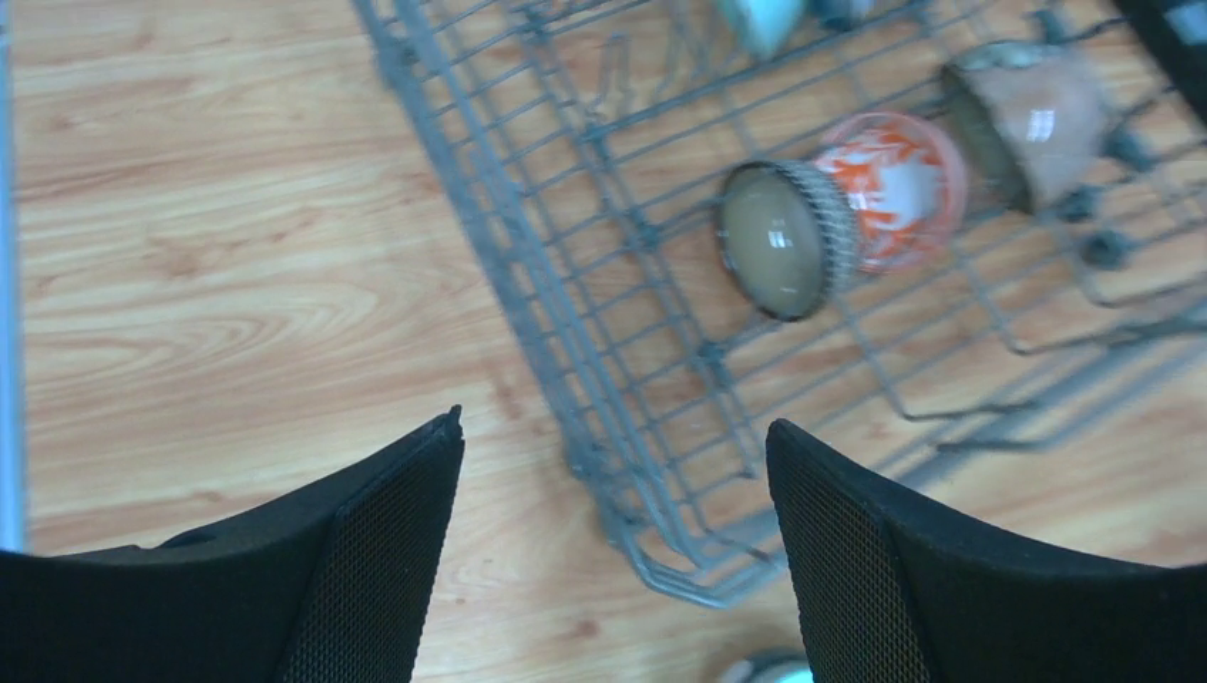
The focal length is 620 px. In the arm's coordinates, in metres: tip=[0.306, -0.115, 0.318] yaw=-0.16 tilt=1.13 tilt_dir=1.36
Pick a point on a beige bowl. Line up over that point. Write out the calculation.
Beige bowl: pixel (1019, 86)
Going straight down, the gripper lands at: (566, 480)
Offset right in the picture ≈ 0.272 m
Offset up in the picture ≈ 0.243 m
Picture right, in the arm's axes = (cos(yaw), sin(yaw)) = (cos(-0.16), sin(-0.16)) = (0.987, -0.159)
Picture up, in the arm's axes = (-sin(yaw), cos(yaw)) = (0.159, 0.987)
Move = offset right · picture right + offset up · picture up = 0.272 · (0.987, -0.159) + 0.243 · (0.159, 0.987) = (0.307, 0.197) m
Target = tip + move = (0.306, -0.115) + (0.307, 0.197) = (0.613, 0.082) m
Distance to move = √(0.307² + 0.197²) = 0.365 m
Lined up already (within 0.02 m)? 0.365 ≥ 0.02, so no
